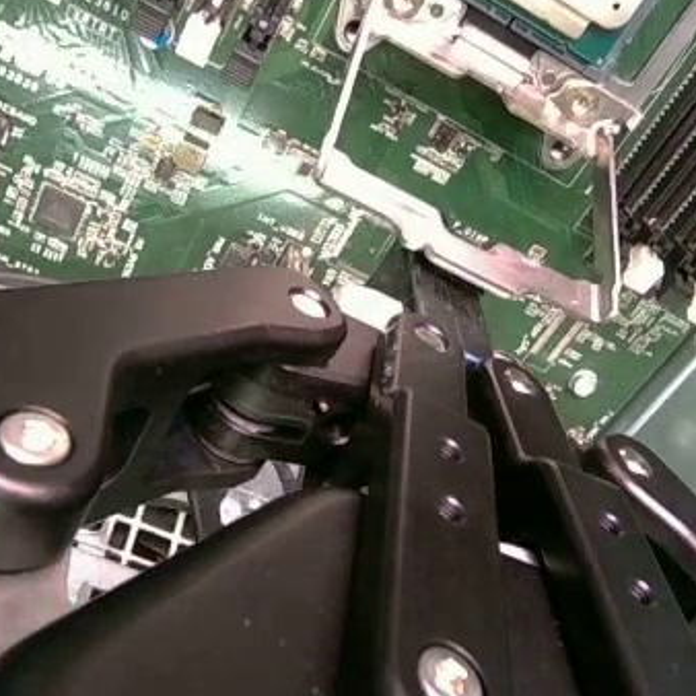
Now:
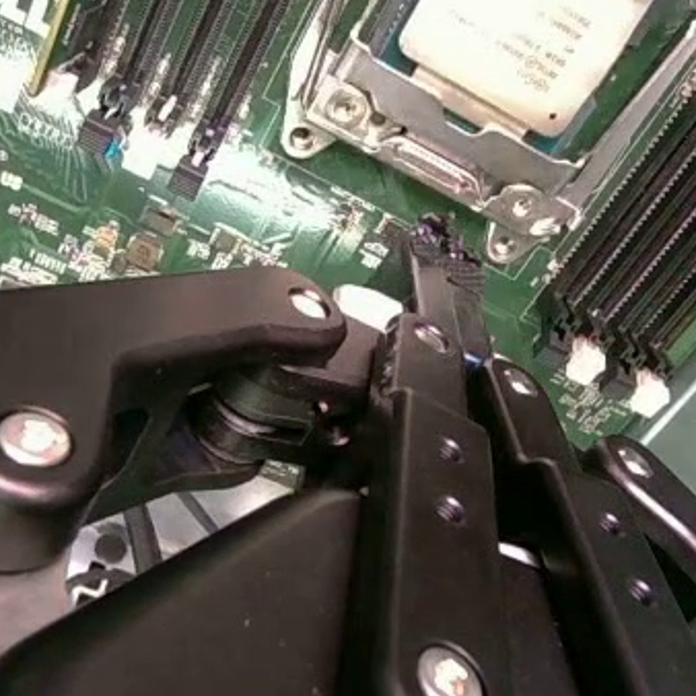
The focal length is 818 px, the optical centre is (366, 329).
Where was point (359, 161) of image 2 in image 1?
[412, 59]
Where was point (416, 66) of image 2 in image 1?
out of view
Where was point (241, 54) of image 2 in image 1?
out of view
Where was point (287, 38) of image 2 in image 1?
out of view
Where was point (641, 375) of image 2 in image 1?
out of view
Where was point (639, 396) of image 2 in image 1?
out of view
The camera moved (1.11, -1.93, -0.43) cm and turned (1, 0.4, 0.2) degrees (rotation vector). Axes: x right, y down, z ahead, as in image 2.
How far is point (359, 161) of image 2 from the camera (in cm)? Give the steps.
In image 1: (412, 59)
Lens distortion: small
Corrected for the turn = (412, 59) rotated by (-1, -0.4, -0.2) degrees = (405, 75)
Shift in y = 75 - 161 = -86 px
Pixels from centre = 75 - 329 = -254 px
Depth = (focal length * move down - pixels from centre * move ahead) / shift = (818 * (-1.93) - (-254) * (-0.43)) / (-86) = (-1578.74 - 109.22) / (-86) = -1687.96 / (-86) = 19.6 cm
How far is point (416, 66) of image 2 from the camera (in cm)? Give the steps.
In image 1: out of view, so can't triangulate
Depth by eye ≈ 17.3 cm
